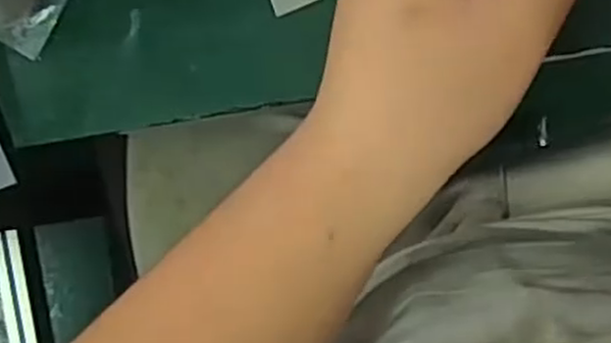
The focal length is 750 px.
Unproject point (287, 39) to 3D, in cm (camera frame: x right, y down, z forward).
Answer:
(-0.7, -5.9, 34.0)

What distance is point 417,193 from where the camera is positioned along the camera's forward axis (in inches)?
10.17

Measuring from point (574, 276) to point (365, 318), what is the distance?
0.337 ft

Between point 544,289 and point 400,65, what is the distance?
0.494ft

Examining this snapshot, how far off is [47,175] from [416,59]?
39.1cm

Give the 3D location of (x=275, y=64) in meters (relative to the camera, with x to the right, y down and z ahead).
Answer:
(-0.013, -0.048, 0.342)

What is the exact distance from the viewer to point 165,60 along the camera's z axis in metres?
0.355

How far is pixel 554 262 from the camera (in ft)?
1.149

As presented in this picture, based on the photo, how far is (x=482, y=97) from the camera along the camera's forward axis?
241 millimetres

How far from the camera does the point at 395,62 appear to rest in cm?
24.6

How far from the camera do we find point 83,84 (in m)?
0.363

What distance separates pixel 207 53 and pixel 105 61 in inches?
1.89

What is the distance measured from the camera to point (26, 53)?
0.365 metres

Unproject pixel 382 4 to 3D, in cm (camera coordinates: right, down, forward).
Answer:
(2.6, -5.5, 24.9)

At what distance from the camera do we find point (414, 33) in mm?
241

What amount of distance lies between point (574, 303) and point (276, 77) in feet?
0.556

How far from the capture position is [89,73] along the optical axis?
0.362 metres
